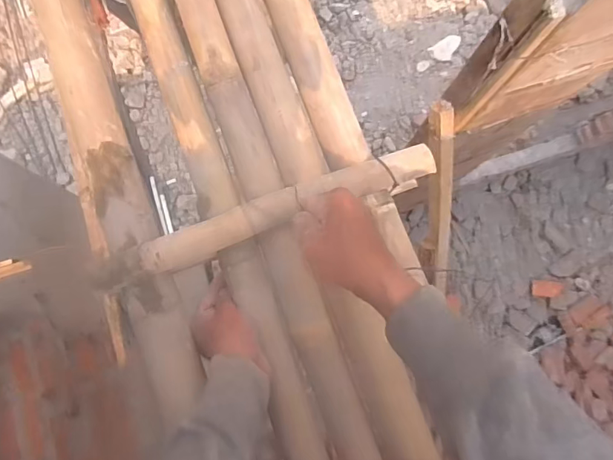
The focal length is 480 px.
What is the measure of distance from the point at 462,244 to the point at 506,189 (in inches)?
15.51

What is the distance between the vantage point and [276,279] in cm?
57.7

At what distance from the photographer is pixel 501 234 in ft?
8.224

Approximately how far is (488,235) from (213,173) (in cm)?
219.0

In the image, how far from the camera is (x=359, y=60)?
2.610 metres

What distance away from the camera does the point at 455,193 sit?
244.2 cm

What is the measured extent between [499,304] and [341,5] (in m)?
1.831

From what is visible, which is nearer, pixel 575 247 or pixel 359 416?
pixel 359 416

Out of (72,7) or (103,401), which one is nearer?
(72,7)

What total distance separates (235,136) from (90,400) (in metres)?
0.538

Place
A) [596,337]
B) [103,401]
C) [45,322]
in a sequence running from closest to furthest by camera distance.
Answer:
1. [45,322]
2. [103,401]
3. [596,337]

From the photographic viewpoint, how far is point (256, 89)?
23.33 inches

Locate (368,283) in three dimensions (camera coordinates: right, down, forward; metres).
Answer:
(0.052, 0.045, 0.411)

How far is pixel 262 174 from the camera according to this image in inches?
22.92

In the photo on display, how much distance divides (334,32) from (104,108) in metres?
2.308

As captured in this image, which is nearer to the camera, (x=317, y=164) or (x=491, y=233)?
(x=317, y=164)

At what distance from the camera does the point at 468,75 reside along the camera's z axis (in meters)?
1.075

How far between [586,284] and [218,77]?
2452 mm

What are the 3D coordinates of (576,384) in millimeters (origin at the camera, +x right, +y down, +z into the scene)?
(1273, 726, 2354)

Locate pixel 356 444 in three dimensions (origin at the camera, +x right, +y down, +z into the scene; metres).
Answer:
(0.055, 0.243, 0.559)

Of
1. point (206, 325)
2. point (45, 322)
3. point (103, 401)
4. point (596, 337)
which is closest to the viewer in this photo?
point (206, 325)

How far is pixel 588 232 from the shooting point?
2.553 m

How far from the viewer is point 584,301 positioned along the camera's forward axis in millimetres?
2439
